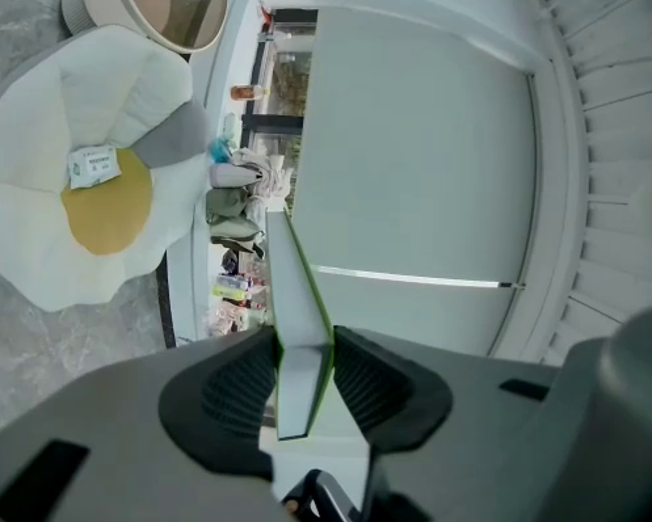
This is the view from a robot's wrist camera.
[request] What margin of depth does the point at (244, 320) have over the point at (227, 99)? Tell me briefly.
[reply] Around 388 millimeters deeper.
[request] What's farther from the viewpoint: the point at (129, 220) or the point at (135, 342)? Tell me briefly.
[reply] I'd go with the point at (135, 342).
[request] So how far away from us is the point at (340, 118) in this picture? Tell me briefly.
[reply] The point at (340, 118) sits about 944 millimeters away.
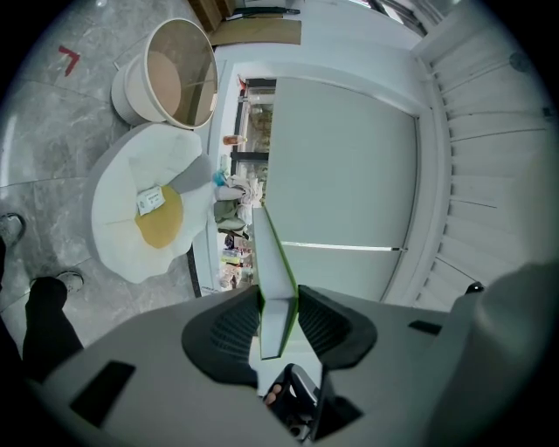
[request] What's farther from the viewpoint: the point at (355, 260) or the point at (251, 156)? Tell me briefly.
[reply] I'd go with the point at (355, 260).
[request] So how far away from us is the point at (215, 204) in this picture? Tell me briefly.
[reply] The point at (215, 204) sits about 1041 millimeters away.
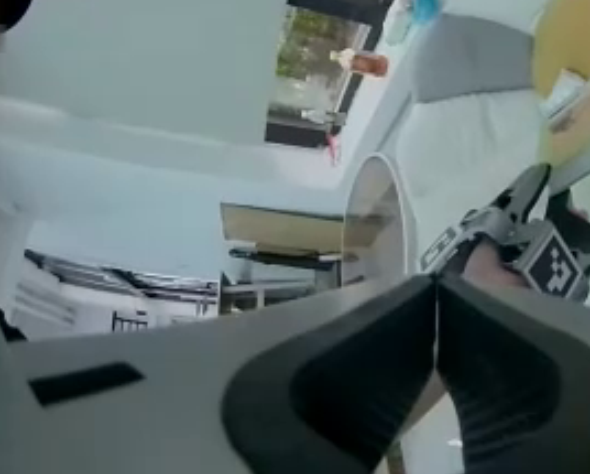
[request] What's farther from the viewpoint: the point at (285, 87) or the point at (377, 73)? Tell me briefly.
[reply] I'd go with the point at (285, 87).
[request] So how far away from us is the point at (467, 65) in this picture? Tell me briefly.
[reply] The point at (467, 65) sits about 630 millimeters away.
